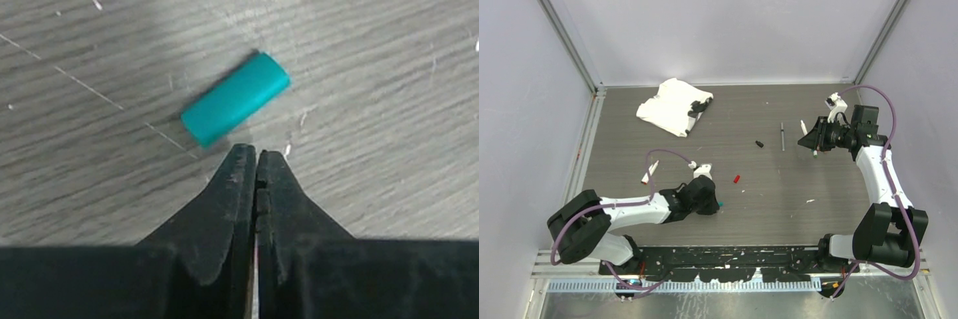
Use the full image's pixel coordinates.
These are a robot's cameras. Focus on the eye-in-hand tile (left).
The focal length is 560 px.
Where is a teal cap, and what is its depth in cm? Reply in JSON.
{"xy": [234, 100], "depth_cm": 15.4}
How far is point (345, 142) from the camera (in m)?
0.180
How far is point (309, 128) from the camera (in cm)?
17.3
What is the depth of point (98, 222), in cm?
15.3
